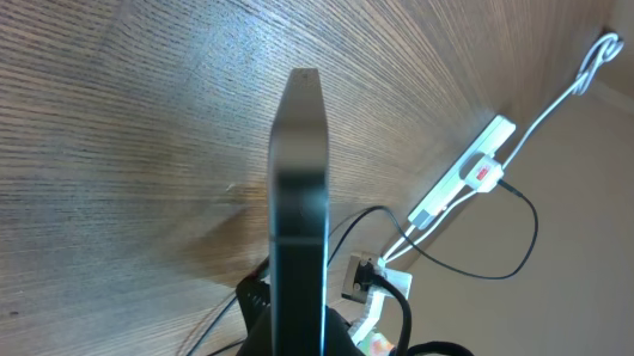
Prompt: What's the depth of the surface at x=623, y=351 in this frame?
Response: 79.3 centimeters

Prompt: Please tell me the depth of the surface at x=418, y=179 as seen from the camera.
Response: 50.6 centimeters

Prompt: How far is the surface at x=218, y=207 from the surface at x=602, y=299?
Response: 90.7 centimeters

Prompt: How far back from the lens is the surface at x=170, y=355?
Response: 34.4 centimeters

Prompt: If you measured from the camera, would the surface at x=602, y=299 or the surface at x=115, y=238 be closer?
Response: the surface at x=115, y=238

